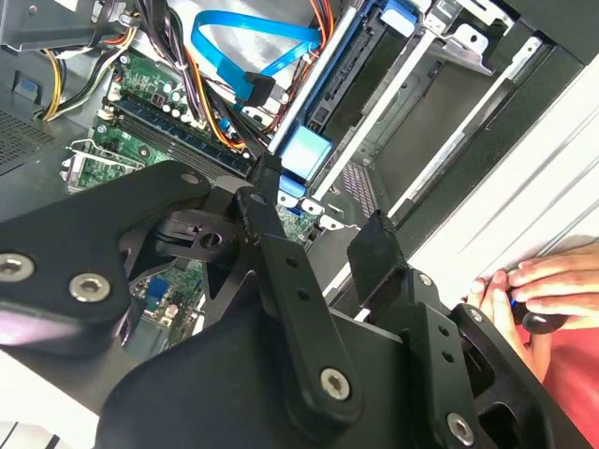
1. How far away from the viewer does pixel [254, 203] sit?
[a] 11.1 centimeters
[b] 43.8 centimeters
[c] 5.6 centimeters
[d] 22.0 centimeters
a
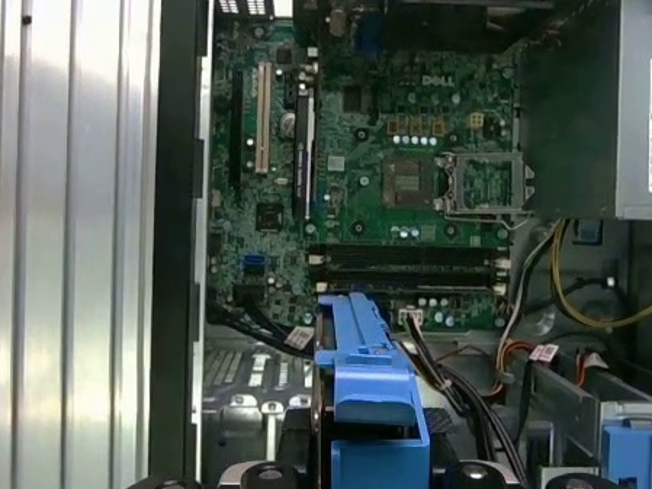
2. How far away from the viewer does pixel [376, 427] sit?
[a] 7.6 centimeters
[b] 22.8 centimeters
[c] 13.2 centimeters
c
